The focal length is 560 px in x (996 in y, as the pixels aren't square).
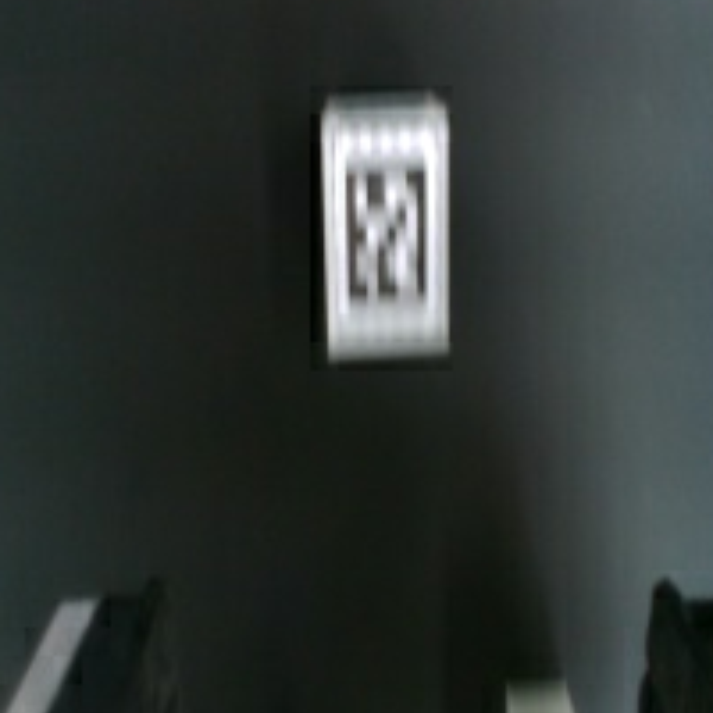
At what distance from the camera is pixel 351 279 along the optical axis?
5.42 inches

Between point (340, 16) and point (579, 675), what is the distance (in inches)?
5.70

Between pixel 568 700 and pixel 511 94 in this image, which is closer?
pixel 511 94

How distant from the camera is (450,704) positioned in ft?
0.636

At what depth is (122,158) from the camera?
16.4 cm

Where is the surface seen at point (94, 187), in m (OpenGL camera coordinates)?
(-0.076, 0.028, -0.165)

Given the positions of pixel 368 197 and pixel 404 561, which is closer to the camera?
pixel 368 197

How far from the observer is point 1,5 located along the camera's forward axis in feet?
0.513

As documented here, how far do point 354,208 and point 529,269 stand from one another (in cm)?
6.3

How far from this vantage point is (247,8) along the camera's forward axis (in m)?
0.157

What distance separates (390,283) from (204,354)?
0.066 meters

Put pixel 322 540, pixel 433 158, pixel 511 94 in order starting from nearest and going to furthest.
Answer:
1. pixel 433 158
2. pixel 511 94
3. pixel 322 540

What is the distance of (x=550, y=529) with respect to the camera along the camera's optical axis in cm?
18.3

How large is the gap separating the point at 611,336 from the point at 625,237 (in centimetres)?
1.8

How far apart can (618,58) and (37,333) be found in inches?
6.95

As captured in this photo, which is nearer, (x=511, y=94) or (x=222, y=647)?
(x=511, y=94)

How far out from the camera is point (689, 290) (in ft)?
0.556

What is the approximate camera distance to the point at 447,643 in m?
0.190

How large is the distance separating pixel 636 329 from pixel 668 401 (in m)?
0.018

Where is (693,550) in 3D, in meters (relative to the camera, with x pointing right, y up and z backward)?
(0.111, -0.036, -0.184)

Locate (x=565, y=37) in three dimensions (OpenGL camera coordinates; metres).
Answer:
(0.059, 0.051, -0.157)

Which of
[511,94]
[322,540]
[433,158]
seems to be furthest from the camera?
[322,540]

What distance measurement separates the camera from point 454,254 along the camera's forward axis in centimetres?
16.8
